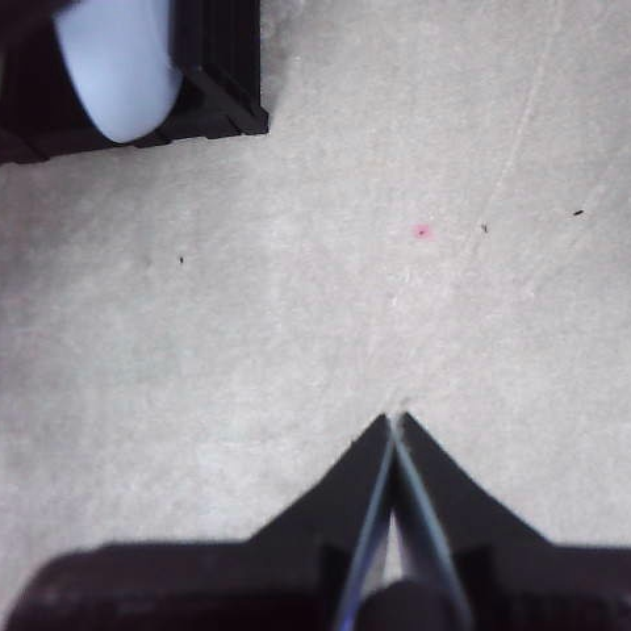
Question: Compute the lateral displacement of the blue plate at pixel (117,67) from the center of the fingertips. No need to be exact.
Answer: left: 12 centimetres

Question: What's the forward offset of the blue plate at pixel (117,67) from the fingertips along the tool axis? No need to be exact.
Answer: 17 centimetres

